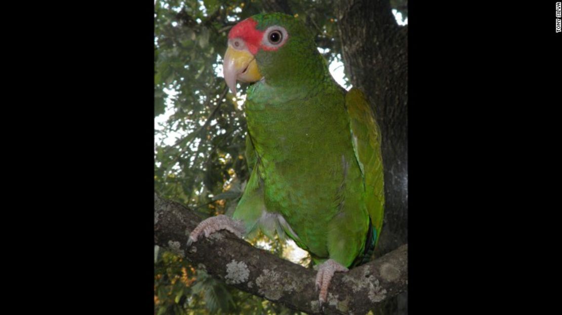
the parrot located at (x=302, y=150) z-depth	41.9 cm
